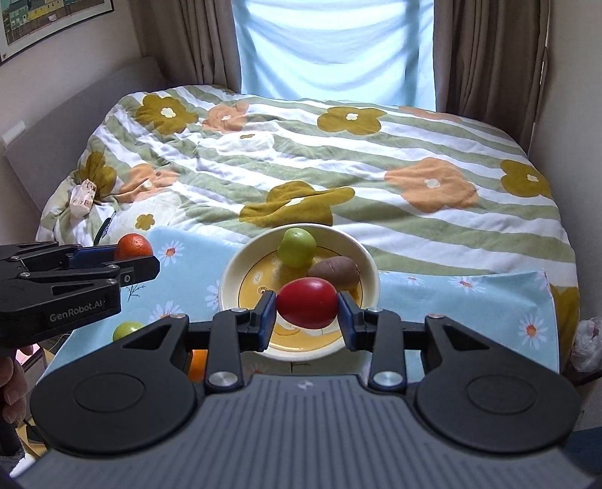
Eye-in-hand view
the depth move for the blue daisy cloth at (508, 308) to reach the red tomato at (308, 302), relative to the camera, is closer
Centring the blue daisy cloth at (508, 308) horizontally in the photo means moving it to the left.
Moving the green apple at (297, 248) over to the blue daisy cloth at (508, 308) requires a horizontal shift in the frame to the right.
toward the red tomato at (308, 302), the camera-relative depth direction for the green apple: closer
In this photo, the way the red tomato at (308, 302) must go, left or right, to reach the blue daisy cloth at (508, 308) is right.
